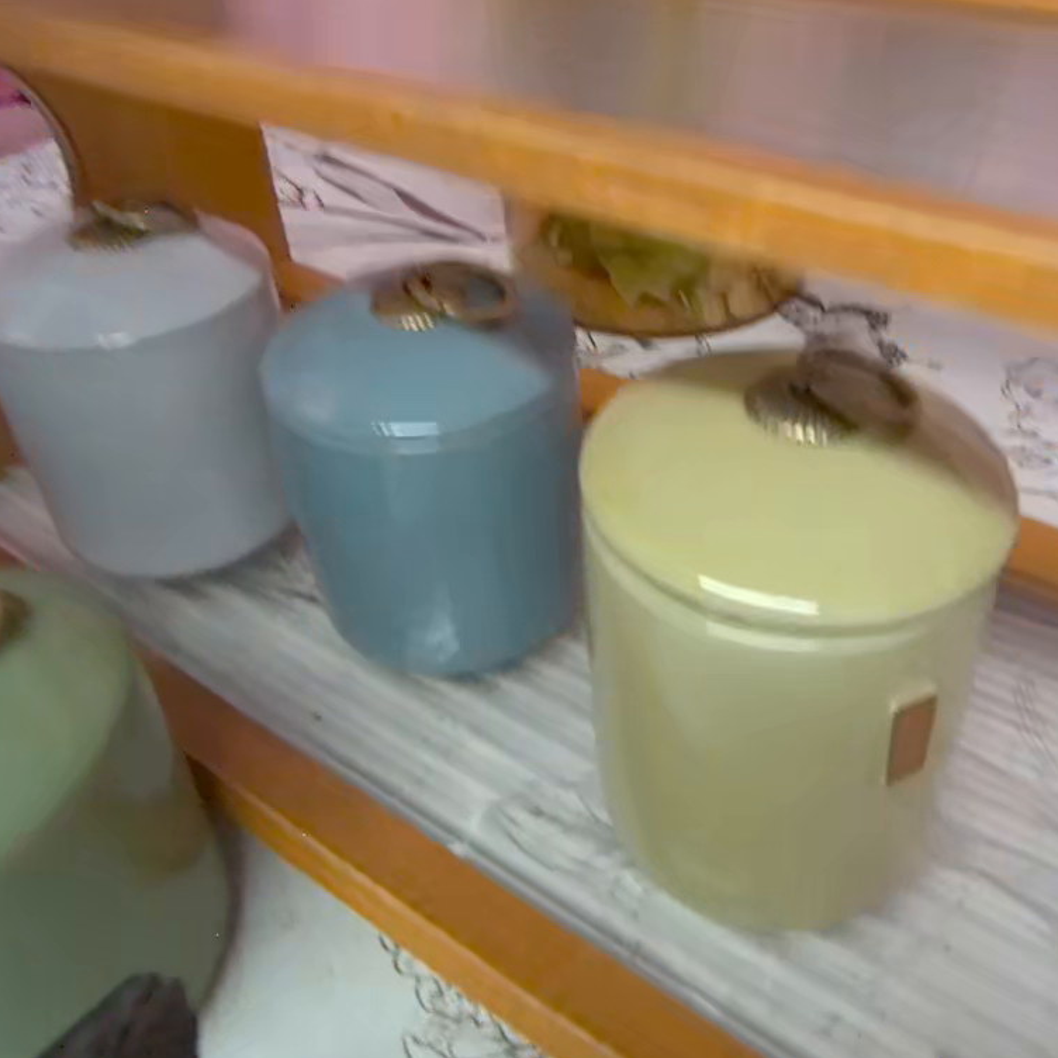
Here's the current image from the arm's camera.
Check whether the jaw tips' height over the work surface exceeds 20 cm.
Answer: no
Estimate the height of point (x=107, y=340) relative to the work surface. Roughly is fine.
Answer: 9 cm
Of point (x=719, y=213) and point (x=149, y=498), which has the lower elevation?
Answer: point (x=149, y=498)
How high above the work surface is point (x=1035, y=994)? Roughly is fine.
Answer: 0 cm
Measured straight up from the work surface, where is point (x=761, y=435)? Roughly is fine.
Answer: 11 cm
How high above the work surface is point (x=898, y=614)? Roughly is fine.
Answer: 9 cm
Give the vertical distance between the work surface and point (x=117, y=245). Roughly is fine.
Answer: 10 cm
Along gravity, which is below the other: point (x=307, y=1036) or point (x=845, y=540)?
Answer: point (x=307, y=1036)
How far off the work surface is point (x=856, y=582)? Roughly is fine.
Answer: 10 cm
